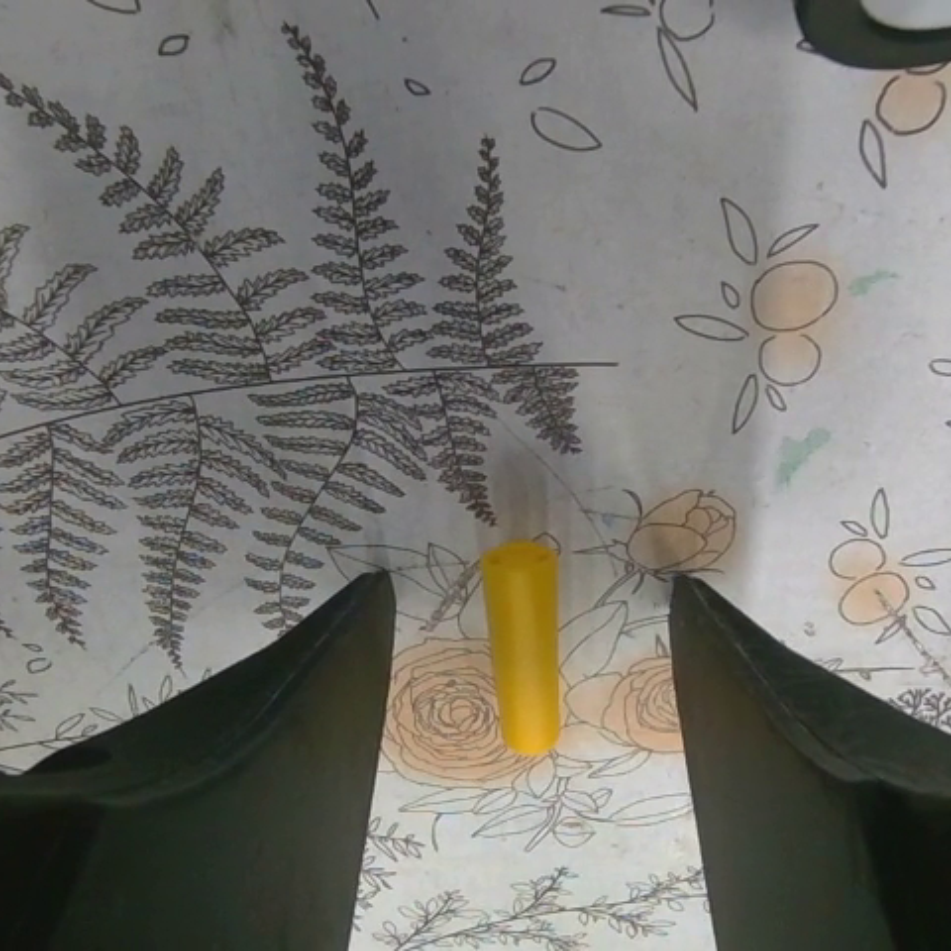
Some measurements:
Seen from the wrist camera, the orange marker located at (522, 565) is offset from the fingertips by 0.2 cm to the left.
